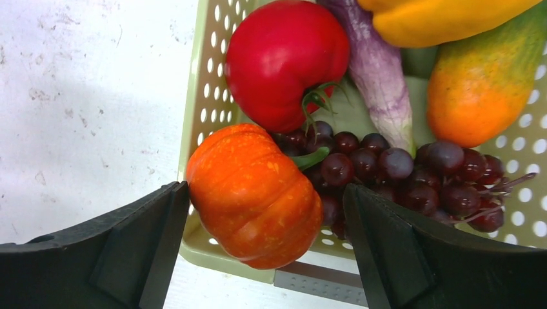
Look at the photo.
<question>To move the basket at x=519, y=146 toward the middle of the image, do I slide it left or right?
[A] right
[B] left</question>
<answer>[B]</answer>
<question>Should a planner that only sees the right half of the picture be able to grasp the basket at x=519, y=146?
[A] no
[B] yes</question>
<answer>[B]</answer>
